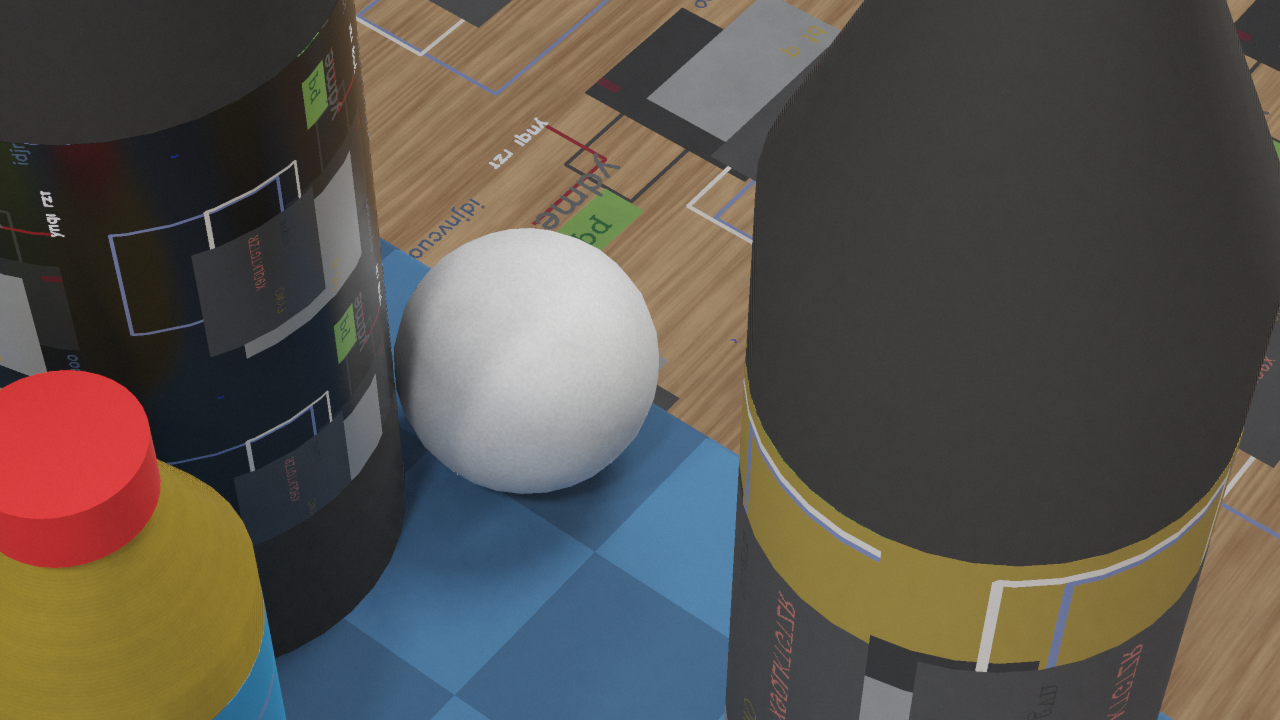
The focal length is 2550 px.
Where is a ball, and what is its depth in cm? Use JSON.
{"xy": [526, 361], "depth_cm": 51.8}
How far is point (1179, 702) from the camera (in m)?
1.558
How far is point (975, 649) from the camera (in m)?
0.380
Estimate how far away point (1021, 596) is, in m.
0.369
